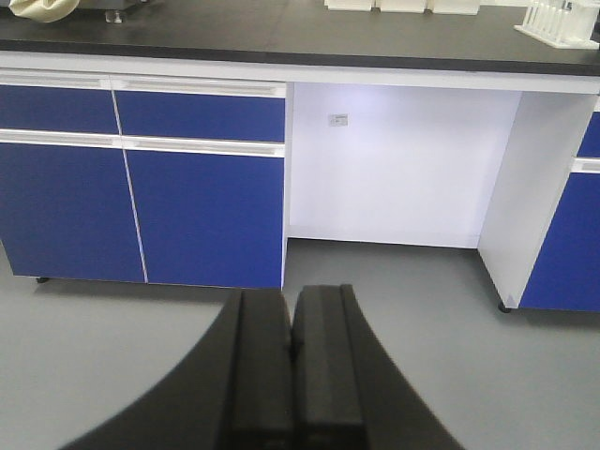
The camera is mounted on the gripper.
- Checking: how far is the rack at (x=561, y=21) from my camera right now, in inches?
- 41.8 inches
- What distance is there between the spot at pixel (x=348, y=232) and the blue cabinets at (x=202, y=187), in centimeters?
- 63.5 centimeters
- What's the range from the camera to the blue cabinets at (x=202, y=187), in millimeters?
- 1145 millimeters
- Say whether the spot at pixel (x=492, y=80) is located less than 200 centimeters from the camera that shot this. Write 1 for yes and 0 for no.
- 1
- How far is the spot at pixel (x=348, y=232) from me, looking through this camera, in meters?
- 1.603 meters
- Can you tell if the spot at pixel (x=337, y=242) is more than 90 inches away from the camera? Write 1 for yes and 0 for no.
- 0
